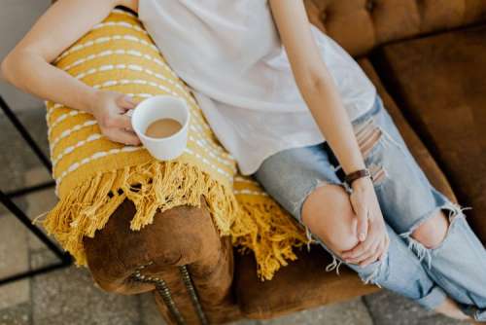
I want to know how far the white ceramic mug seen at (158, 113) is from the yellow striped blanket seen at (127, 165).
around 10.7 cm

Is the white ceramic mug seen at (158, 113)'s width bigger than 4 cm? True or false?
true

